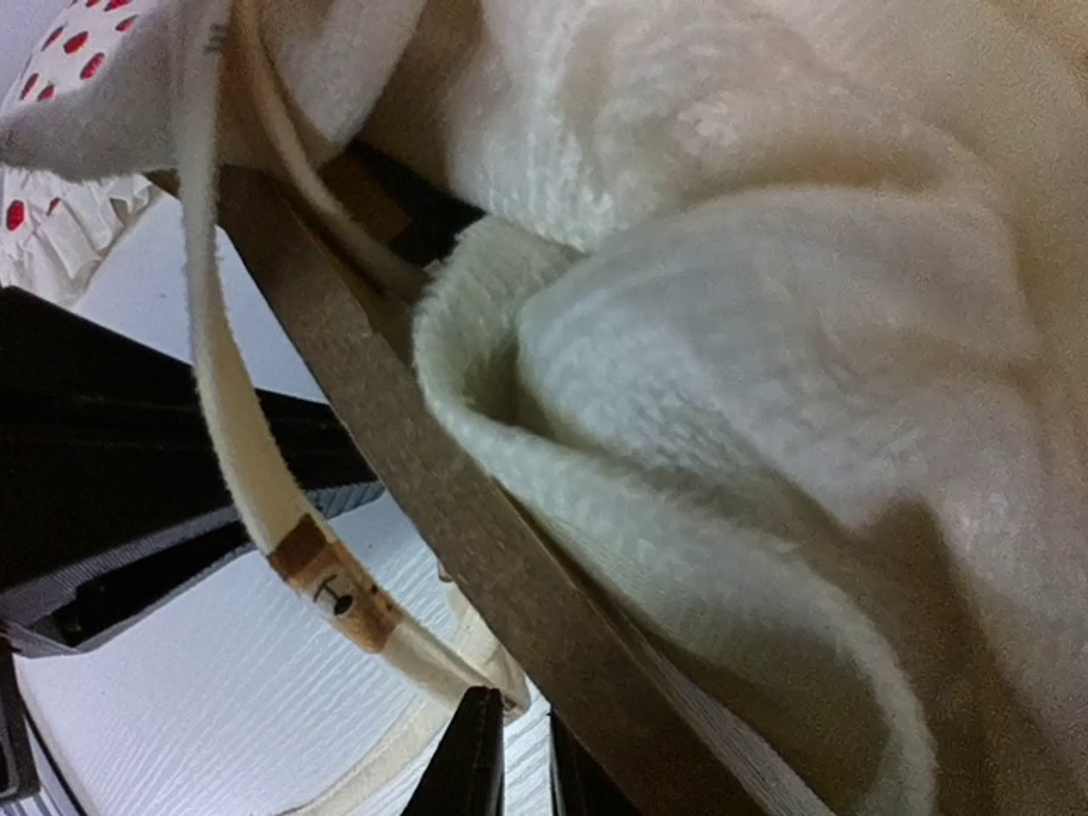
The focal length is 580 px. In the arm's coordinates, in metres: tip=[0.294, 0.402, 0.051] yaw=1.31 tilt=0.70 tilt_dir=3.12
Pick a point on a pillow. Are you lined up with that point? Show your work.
Pillow: pixel (58, 225)
Where the gripper would land if lowered vertically: (571, 647)
Error right in the picture ≈ -0.232 m
Error up in the picture ≈ 0.163 m
Picture right, in the arm's axes = (cos(yaw), sin(yaw)) = (cos(1.31), sin(1.31)) = (0.258, 0.966)
Picture up, in the arm's axes = (-sin(yaw), cos(yaw)) = (-0.966, 0.258)
Move = error right × picture right + error up × picture up = -0.232 × (0.258, 0.966) + 0.163 × (-0.966, 0.258) = (-0.217, -0.182) m
New position = tip + move = (0.294, 0.402) + (-0.217, -0.182) = (0.077, 0.220) m
Distance to move = √((-0.217)² + (-0.182)²) = 0.283 m
Lined up (within 0.02 m)? 0.283 ≥ 0.02, so no
